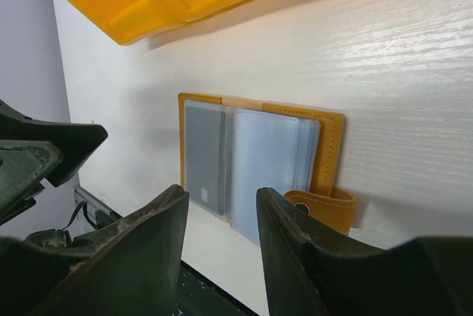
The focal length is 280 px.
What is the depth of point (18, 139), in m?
0.246
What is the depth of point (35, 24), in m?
0.606
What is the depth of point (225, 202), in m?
0.232
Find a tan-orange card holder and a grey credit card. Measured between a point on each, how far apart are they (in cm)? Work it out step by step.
Tan-orange card holder: at (331, 202), depth ≈ 15.5 cm
Grey credit card: at (205, 114), depth ≈ 23.3 cm
Offset in the image plane ≈ 9.5 cm
Depth offset = 23.3 - 15.5 = 7.8 cm
Total distance = √(offset in the image plane² + depth offset²) = √(9.5² + 7.8²) = 12.3 cm
